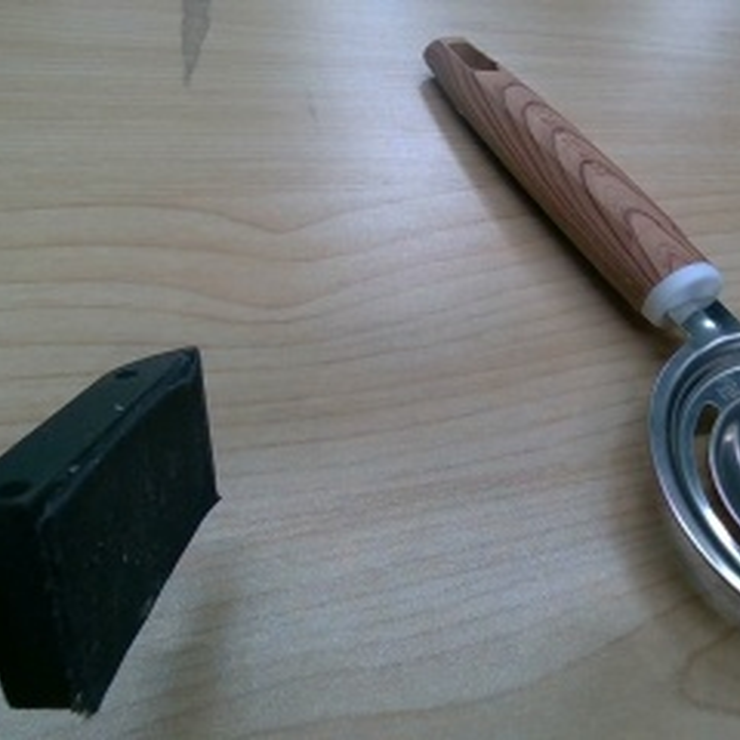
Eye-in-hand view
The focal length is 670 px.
(1) Someone told to hand over the right one of the steel egg separator and the ladle handle, as seen in this photo, gives the steel egg separator. Was that wrong?
Solution: No
(2) Taking x to grow rightward, would the offset dx = x_centre - x_object for the ladle handle be negative or positive?
Solution: Negative
(3) After mirroring the image left-to-right, which would appear higher, the ladle handle or the steel egg separator?
Solution: The ladle handle
(4) With pixel x increasing to the right, is the steel egg separator's x-coordinate minus the image centre's x negative or positive?
Solution: Positive
(5) Scanning the photo bottom row first and moving up, which gets encountered earlier, the steel egg separator or the ladle handle?
Solution: The steel egg separator
